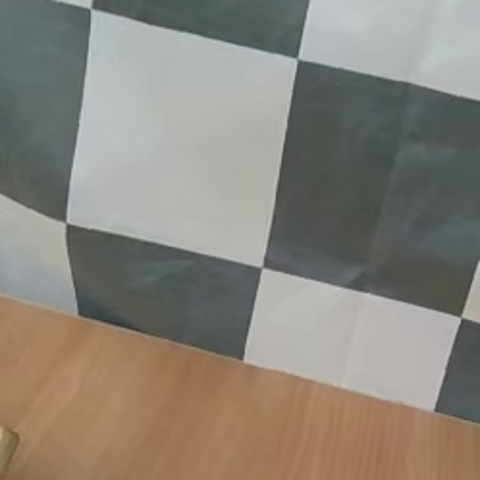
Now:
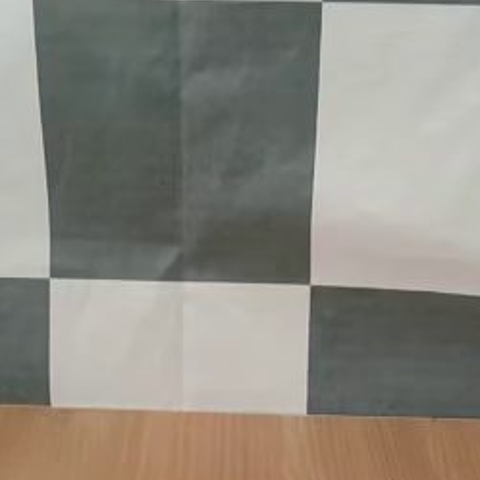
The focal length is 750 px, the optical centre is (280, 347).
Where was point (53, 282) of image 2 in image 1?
[264, 271]
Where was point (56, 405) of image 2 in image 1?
[247, 362]
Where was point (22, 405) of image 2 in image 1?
[222, 356]
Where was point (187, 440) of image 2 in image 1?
[340, 415]
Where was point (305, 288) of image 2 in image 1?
[457, 319]
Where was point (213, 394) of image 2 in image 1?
[365, 379]
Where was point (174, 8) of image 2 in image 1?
[405, 91]
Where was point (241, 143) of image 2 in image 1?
[434, 203]
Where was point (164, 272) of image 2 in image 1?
[350, 283]
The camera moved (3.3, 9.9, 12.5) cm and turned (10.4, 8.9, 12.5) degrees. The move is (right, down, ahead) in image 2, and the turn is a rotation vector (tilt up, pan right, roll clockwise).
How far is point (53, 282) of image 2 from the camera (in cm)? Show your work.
Match in image 1: (264, 271)
Lens distortion: small
With the camera's turn undone = (264, 271) rotated by (-10.4, -8.9, -12.5) degrees = (145, 425)
Disparity in y = 425 − 282 = 143 px
Pixels from centre = 425 − 347 = 78 px
Depth = (focal length × move down − pixels from centre × move ahead) ÷ disparity = (750 × 9.9 − 78 × 12.5) ÷ 143 = (7425 − 975) ÷ 143 = 6450 ÷ 143 = 45.1 cm
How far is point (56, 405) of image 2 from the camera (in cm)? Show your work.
Match in image 1: (247, 362)
Lens distortion: small
With the camera's turn undone = (247, 362) rotated by (-10.4, -8.9, -12.5) degrees = (147, 521)
Disparity in y = 521 − 405 = 116 px
Pixels from centre = 521 − 347 = 174 px
Depth = (focal length × move down − pixels from centre × move ahead) ÷ disparity = (750 × 9.9 − 174 × 12.5) ÷ 116 = (7425 − 2175) ÷ 116 = 5250 ÷ 116 = 45.3 cm
